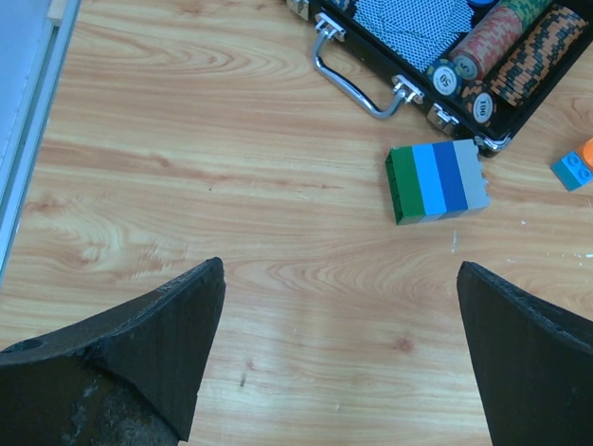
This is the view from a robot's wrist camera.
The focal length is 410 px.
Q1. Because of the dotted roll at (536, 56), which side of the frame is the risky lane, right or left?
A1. right

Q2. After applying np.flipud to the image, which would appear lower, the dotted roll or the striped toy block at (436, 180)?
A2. the dotted roll

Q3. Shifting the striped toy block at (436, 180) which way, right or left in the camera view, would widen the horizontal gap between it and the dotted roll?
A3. left

